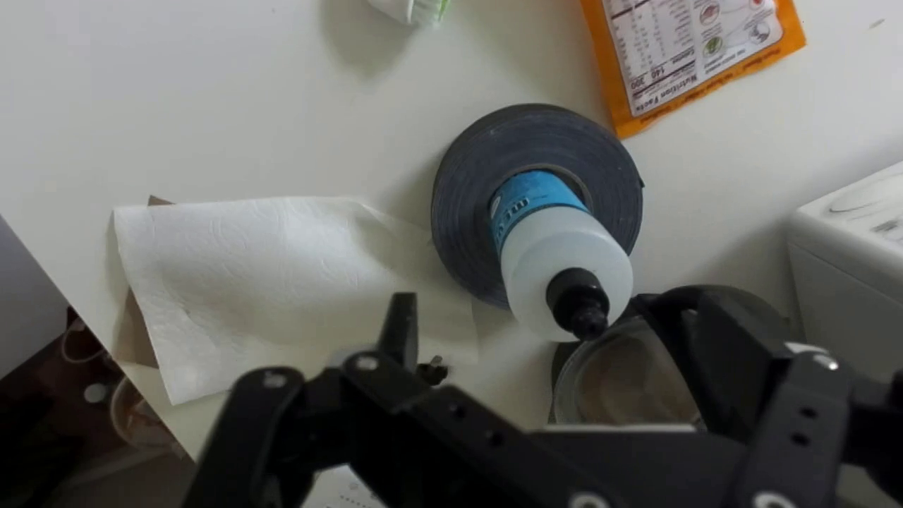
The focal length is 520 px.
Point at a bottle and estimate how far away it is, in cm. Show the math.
Location: (566, 263)
Edges: (507, 298), (596, 220)
Span in the image = sqrt((596 - 507)^2 + (298 - 220)^2) = 118 px
Real span: about 5.8 cm
Depth = focal length * real span / span in the image = 520 * 5.8 / 118 = 25.6 cm
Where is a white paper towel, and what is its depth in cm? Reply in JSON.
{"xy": [264, 277], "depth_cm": 41.9}
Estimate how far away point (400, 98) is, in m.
0.384
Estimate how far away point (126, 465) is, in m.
1.343
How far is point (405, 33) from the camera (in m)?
0.368
